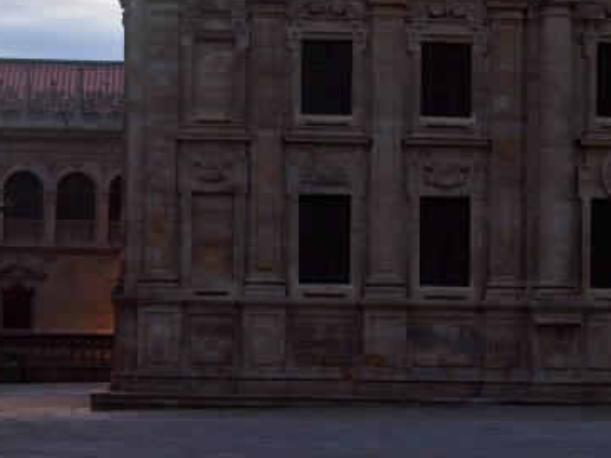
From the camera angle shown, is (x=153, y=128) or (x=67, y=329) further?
(x=67, y=329)

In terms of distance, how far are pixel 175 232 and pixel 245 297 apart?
222cm

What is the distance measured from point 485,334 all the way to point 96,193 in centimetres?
2813

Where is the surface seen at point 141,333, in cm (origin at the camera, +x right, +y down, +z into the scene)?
(-371, 236, 3390)

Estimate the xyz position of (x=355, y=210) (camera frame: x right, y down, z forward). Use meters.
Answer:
(1.14, -0.42, 34.59)

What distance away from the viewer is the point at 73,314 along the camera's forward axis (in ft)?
194

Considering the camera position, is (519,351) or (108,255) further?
(108,255)

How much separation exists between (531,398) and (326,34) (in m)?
9.57

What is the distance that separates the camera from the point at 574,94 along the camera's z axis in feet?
115

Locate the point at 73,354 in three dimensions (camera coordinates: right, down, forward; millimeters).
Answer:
(-7916, 4291, 50816)

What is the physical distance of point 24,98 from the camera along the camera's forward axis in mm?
60707

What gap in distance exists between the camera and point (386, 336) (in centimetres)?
3429

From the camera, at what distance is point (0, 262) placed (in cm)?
5894

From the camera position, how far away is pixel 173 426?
1050 inches

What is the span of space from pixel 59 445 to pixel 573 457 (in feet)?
24.0

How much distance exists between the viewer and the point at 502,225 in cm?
3494

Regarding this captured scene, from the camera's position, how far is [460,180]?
34.9 metres

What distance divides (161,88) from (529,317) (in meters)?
9.92

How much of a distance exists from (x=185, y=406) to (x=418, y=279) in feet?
20.1

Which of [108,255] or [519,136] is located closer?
[519,136]

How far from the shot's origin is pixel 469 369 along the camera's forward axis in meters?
34.5
